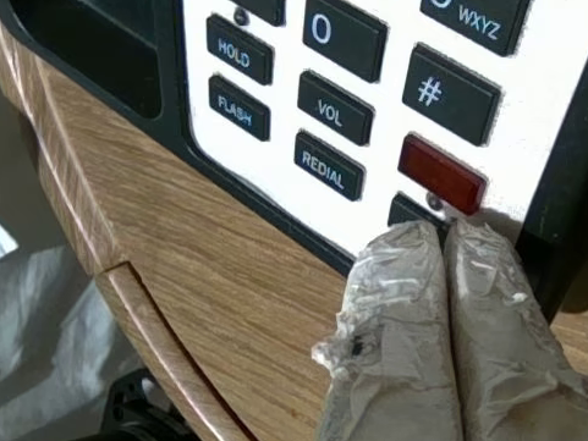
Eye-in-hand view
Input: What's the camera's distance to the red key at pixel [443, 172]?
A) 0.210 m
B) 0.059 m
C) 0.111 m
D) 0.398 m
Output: C)
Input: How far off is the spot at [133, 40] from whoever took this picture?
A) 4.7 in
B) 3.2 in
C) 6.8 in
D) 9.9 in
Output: C)
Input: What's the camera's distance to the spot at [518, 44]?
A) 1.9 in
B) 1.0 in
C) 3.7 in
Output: C)
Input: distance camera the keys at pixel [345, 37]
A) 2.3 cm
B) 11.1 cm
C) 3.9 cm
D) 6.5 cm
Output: B)
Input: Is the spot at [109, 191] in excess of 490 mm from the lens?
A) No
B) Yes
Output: A)
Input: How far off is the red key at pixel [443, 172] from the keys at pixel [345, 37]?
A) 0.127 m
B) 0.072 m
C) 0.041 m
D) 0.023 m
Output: D)
